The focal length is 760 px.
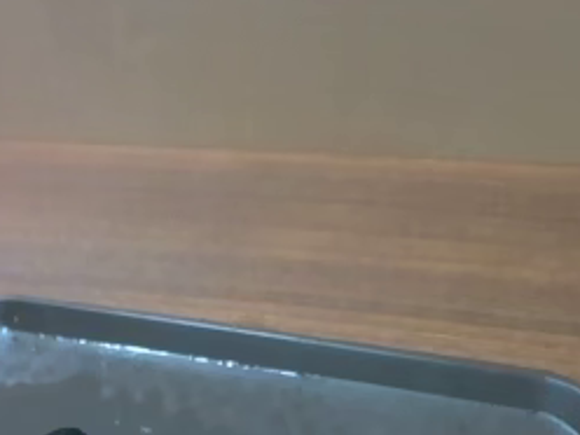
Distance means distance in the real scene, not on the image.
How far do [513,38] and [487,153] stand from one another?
10.3 centimetres

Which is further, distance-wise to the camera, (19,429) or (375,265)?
(375,265)

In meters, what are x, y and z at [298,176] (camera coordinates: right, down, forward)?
(0.010, -0.035, 0.654)

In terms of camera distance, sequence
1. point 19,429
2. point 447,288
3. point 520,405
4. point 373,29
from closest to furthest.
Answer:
point 520,405 < point 19,429 < point 447,288 < point 373,29

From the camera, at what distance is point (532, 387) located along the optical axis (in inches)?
13.92

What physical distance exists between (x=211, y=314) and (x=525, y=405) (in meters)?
0.205

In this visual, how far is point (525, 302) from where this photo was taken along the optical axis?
0.440 metres

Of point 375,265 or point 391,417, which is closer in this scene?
point 391,417

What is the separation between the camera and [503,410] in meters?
0.358

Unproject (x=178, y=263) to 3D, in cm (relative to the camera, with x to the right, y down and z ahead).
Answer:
(-7.1, 3.1, 54.8)

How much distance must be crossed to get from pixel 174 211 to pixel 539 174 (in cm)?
29.1

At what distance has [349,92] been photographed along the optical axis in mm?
653

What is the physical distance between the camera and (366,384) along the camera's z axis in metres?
0.393

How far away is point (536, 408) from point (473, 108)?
1.052ft

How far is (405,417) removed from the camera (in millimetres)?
367

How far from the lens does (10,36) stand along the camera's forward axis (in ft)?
2.517

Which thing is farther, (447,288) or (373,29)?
(373,29)

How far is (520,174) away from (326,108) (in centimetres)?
18.0

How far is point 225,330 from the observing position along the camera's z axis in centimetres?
43.3

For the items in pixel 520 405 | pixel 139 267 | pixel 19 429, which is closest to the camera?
pixel 520 405

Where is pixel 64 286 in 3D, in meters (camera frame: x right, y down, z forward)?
(-0.141, 0.044, 0.541)

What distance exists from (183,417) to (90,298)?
0.152 metres

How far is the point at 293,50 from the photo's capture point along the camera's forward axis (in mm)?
654
